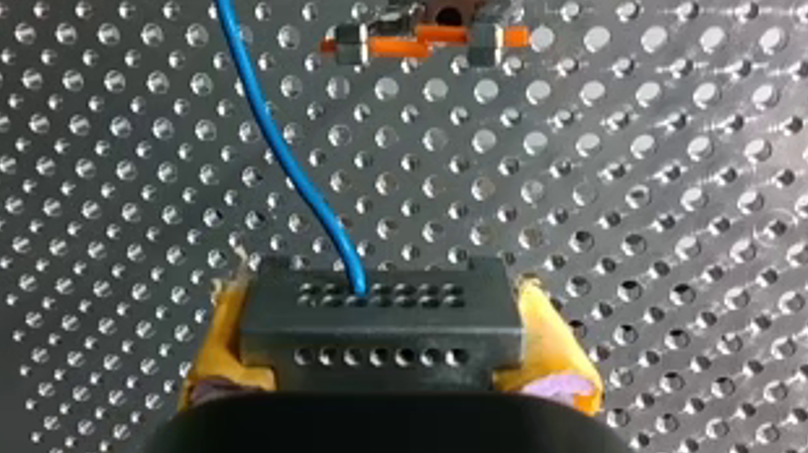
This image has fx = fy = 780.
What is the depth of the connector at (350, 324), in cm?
12.2
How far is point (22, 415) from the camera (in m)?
0.418
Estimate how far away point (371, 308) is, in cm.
12.5
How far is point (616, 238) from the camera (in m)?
0.316
